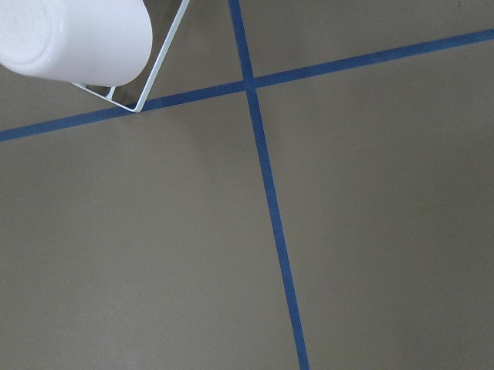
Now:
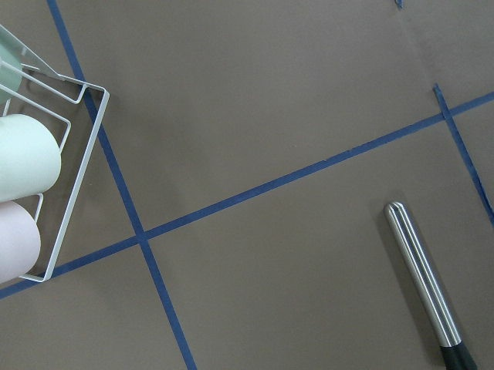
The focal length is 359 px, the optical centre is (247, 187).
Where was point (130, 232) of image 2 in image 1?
[238, 75]
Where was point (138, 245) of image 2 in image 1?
[244, 92]
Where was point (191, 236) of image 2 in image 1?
[307, 93]
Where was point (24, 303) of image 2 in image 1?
[108, 134]
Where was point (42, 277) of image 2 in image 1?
[132, 108]
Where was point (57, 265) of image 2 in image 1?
[150, 98]
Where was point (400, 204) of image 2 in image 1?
out of view
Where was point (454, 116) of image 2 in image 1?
out of view
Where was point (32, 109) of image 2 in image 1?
out of view
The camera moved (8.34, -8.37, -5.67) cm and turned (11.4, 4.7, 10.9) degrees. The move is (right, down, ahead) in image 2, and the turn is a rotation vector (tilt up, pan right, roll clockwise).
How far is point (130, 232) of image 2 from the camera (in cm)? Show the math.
In image 1: (238, 75)
Lens distortion: small
Without the rotation = (238, 75) rotated by (-11.4, -4.7, -10.9) degrees = (196, 155)
Shift in y = 155 − 232 = -77 px
Pixels from centre = 155 − 187 = -32 px
Depth = (focal length × move down − pixels from centre × move ahead) / shift = (359 × (-8.37) − (-32) × (-5.67)) / (-77) = (-3004.83 − 181.44) / (-77) = -3186.27 / (-77) = 41.4 cm
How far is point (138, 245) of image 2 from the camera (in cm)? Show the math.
In image 1: (244, 92)
Lens distortion: small
Without the rotation = (244, 92) rotated by (-11.4, -4.7, -10.9) degrees = (204, 170)
Shift in y = 170 − 245 = -75 px
Pixels from centre = 170 − 187 = -17 px
Depth = (focal length × move down − pixels from centre × move ahead) / shift = (359 × (-8.37) − (-17) × (-5.67)) / (-75) = (-3004.83 − 96.39) / (-75) = -3101.22 / (-75) = 41.3 cm
